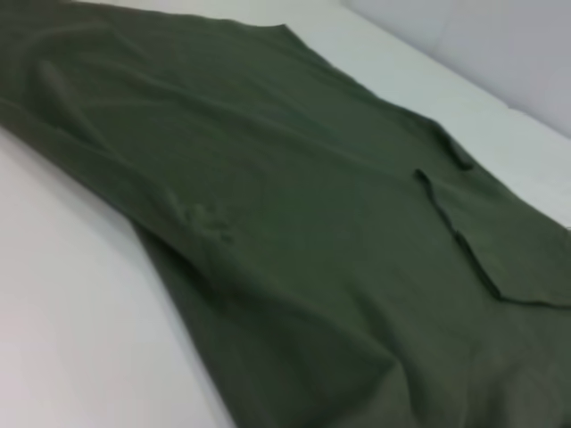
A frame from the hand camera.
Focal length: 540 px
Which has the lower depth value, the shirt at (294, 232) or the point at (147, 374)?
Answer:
point at (147, 374)
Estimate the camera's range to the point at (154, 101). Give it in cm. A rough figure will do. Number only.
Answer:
49
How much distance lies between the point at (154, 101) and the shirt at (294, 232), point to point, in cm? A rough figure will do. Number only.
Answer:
19
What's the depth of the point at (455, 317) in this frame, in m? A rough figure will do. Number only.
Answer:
0.38
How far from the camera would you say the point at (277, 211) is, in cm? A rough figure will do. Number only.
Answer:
41
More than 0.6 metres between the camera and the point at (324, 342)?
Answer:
no
